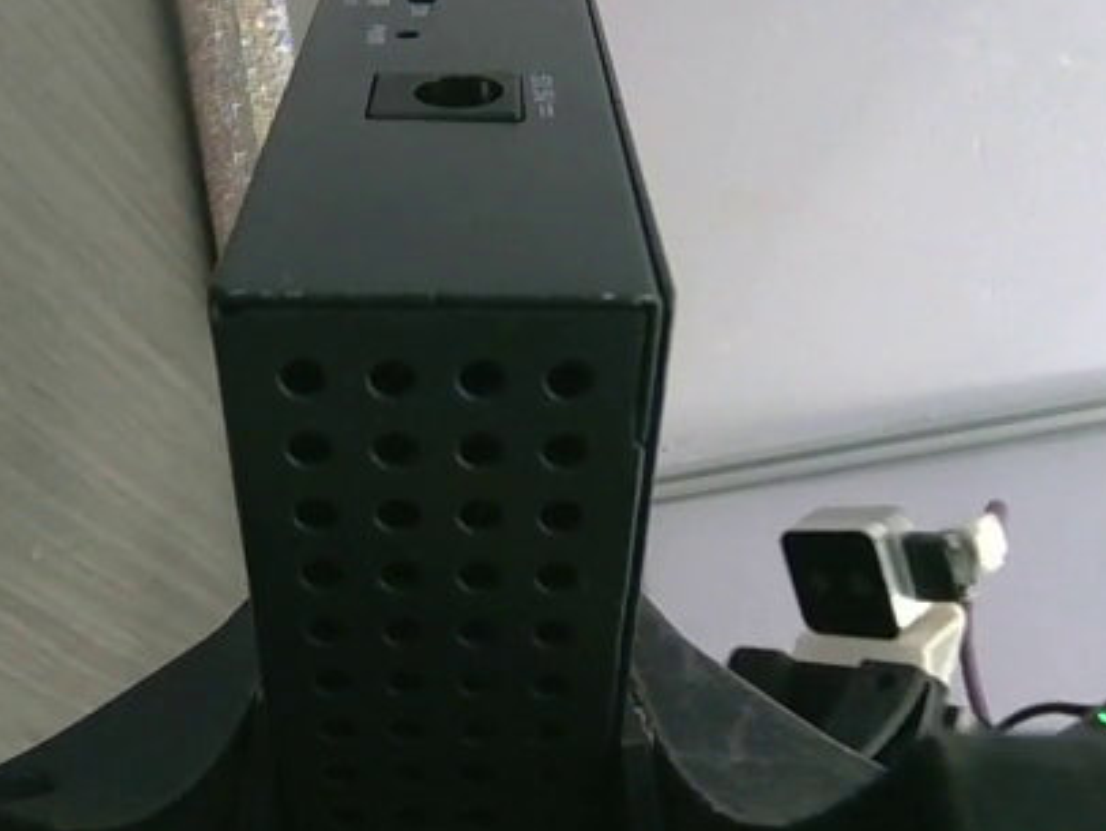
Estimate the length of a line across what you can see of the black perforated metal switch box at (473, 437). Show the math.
Real size ≈ 2.5 cm
Endpoints: (230, 437), (655, 437)
Apparent size = 655 − 230 = 425 px
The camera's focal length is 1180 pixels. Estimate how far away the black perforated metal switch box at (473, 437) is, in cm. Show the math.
Distance = focal length × real size ÷ apparent size = 1180 × 2.5 ÷ 425 = 6.9 cm
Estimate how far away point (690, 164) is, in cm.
78.7
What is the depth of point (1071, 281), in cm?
90.5
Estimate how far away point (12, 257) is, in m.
0.327
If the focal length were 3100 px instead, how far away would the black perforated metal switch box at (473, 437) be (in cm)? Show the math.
Distance = focal length × real size ÷ apparent size = 3100 × 2.5 ÷ 425 = 18.2 cm
